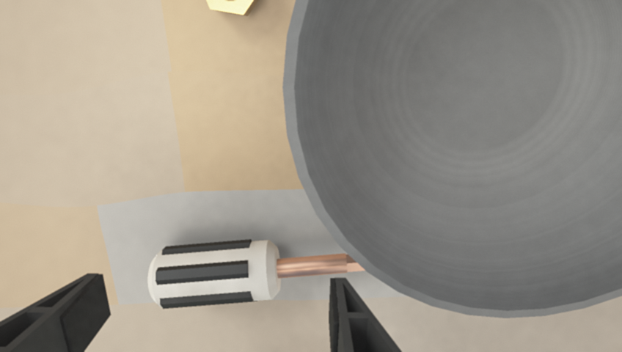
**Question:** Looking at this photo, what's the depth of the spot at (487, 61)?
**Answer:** Roughly 13.9 cm

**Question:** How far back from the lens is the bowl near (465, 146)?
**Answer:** Roughly 15.0 cm

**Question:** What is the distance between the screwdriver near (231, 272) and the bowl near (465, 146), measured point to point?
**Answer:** Roughly 10.5 cm

